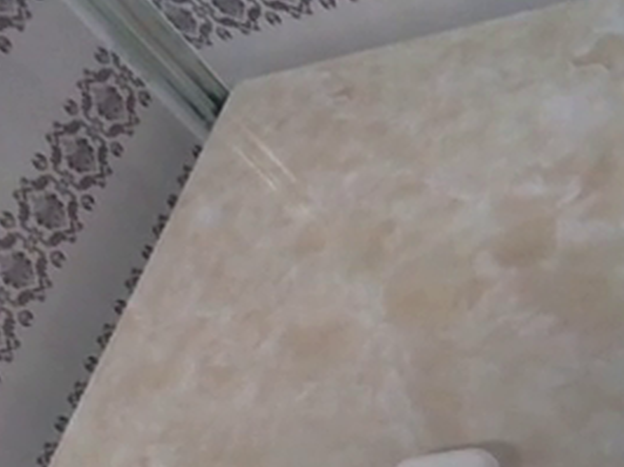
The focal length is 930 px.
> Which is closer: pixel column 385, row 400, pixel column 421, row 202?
pixel column 385, row 400
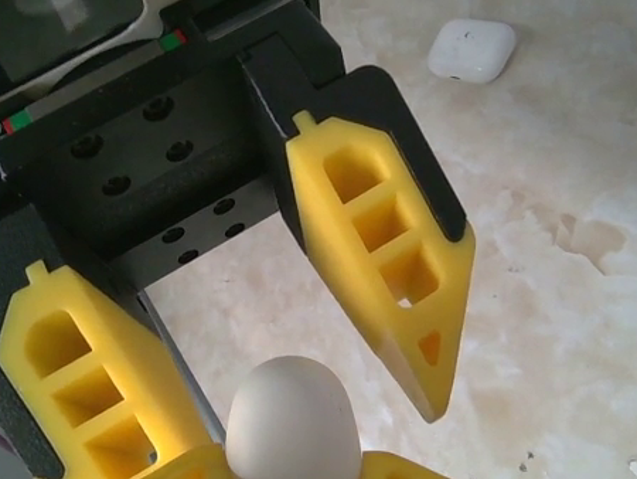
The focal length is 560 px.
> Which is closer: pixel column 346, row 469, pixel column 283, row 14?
pixel column 346, row 469
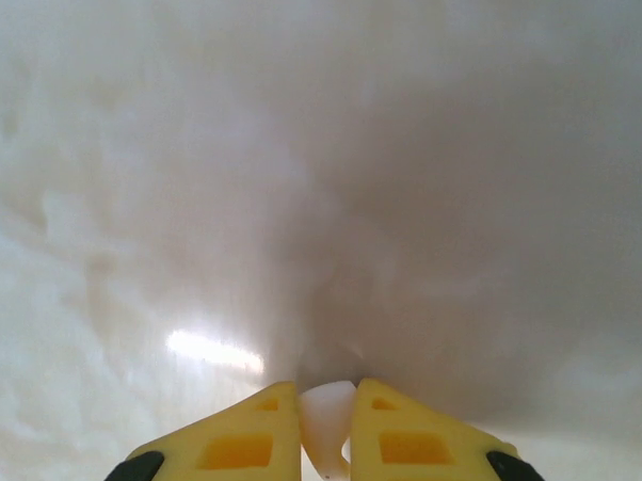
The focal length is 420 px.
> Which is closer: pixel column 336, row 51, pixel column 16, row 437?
pixel column 336, row 51
